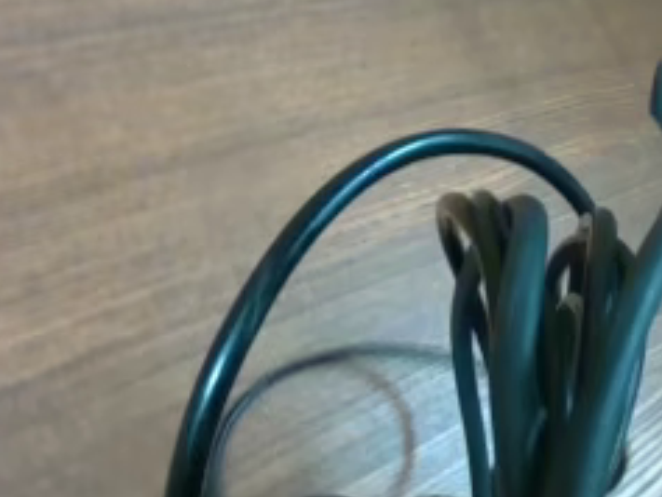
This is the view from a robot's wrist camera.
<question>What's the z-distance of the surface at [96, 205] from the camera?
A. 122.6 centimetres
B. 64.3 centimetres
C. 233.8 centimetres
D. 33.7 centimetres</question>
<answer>D</answer>
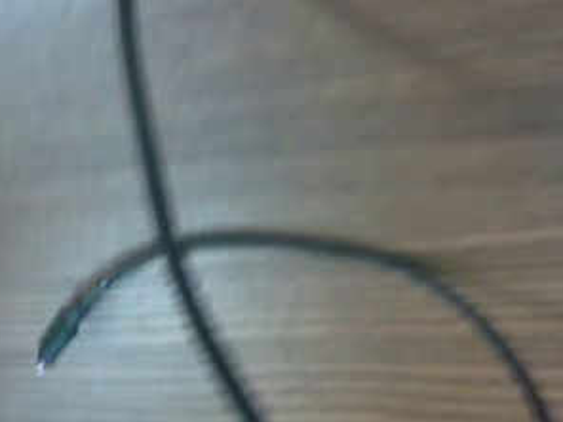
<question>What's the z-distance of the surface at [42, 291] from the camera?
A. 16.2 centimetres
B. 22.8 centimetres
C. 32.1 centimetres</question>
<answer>B</answer>
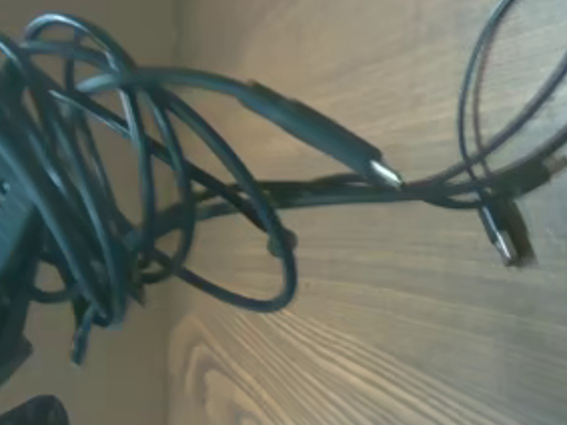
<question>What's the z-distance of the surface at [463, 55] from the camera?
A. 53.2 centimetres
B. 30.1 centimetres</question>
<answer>B</answer>
